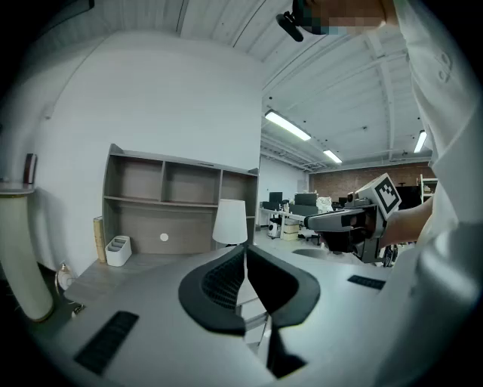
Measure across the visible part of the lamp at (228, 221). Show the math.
Physical span: about 13.2 cm
Opposite edges: (215, 221), (246, 221)
Apparent span = 246 - 215 = 31 px
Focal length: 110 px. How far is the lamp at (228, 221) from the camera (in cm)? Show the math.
Depth = focal length * physical span / apparent span = 110 * 13.2 / 31 = 46.8 cm
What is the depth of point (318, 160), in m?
5.079
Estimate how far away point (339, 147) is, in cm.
363.7
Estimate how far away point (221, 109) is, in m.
0.792
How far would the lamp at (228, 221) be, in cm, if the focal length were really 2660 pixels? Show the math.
Depth = focal length * physical span / apparent span = 2660 * 13.2 / 31 = 1132.6 cm
